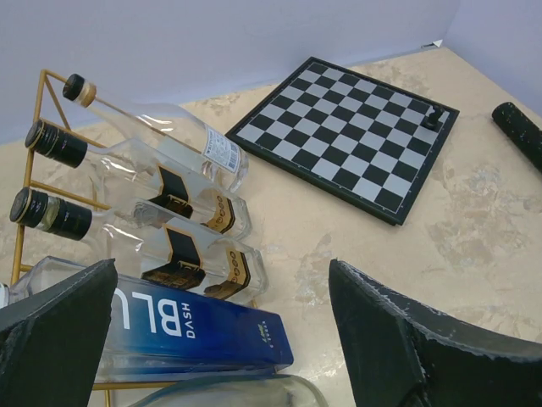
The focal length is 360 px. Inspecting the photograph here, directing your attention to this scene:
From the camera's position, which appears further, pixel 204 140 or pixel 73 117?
pixel 73 117

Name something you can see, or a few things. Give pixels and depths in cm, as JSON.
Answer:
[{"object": "blue bottle", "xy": [190, 326], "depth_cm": 28.8}]

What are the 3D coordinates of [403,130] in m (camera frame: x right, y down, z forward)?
(0.233, -0.130, 0.665)

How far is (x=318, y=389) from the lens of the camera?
16.14 inches

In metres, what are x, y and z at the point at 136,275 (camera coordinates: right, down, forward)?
(-0.118, 0.063, 0.309)

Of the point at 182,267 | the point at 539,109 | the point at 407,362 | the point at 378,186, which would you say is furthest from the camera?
the point at 539,109

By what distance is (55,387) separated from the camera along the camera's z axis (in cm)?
9.2

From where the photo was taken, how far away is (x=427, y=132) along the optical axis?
0.67 meters

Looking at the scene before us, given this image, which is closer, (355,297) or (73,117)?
(355,297)

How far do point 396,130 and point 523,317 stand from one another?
34.2cm

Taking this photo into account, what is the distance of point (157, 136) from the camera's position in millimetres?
424

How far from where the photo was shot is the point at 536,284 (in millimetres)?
520

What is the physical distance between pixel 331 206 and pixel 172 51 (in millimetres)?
397

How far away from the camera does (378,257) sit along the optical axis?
0.52 meters

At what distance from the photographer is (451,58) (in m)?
0.87

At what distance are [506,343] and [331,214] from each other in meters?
0.49

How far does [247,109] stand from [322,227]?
0.29 meters

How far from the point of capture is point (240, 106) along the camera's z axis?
2.315 ft
